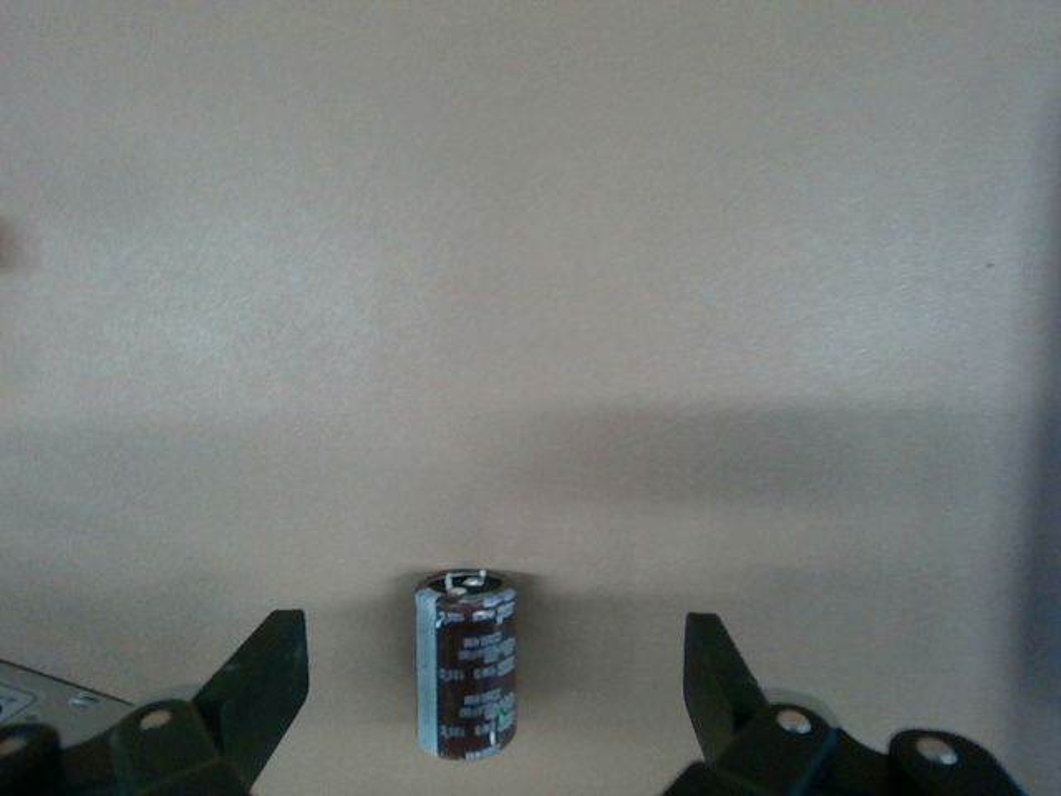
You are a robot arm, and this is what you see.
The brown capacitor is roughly twenty-eight millimetres across.
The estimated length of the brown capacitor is fifty-three millimetres.
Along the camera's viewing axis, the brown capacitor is one hundred seventy-seven millimetres out.
